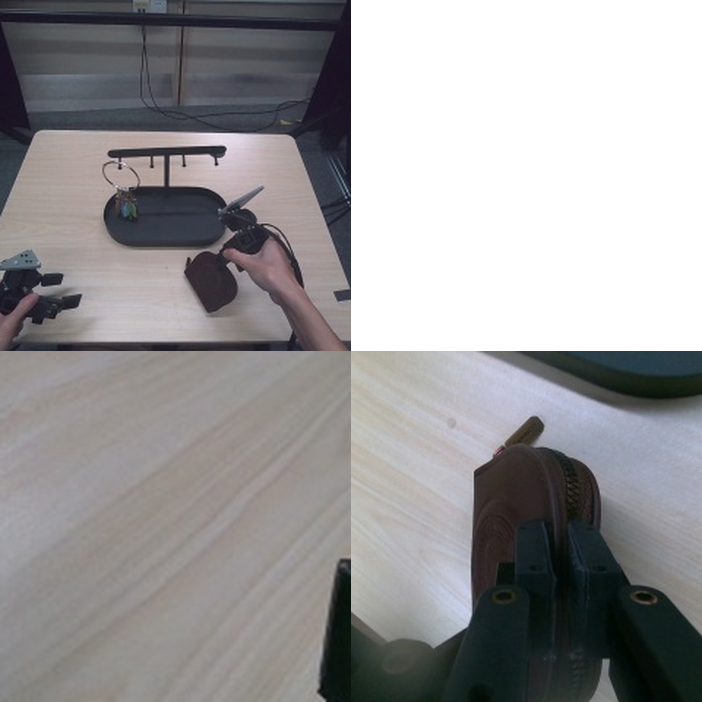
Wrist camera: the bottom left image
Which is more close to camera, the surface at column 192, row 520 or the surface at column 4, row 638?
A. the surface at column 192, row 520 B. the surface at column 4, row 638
B. the surface at column 4, row 638
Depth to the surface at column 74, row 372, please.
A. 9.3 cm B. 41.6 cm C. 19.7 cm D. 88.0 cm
C. 19.7 cm
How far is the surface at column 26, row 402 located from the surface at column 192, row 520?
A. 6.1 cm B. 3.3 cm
A. 6.1 cm
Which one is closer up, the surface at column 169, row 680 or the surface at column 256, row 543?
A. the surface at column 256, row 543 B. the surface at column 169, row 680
B. the surface at column 169, row 680
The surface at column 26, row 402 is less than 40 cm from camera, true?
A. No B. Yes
B. Yes
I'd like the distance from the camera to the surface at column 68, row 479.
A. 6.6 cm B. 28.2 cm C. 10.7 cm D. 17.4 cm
D. 17.4 cm
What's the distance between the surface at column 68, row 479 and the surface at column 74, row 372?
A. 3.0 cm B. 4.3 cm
B. 4.3 cm
